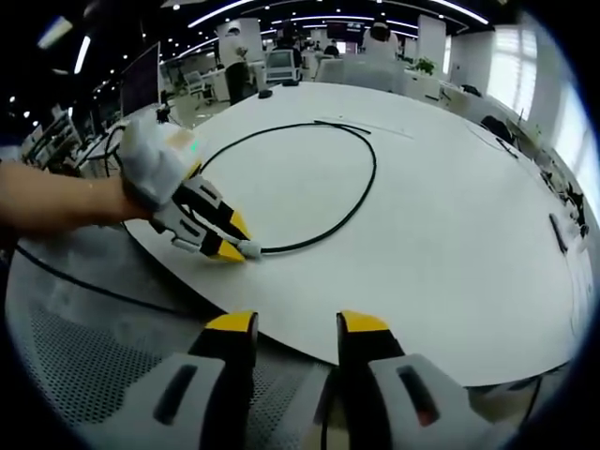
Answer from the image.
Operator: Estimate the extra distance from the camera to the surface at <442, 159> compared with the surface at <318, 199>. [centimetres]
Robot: 7
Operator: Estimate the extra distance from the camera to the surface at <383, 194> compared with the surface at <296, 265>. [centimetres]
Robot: 7
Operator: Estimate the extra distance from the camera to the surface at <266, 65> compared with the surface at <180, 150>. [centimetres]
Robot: 204
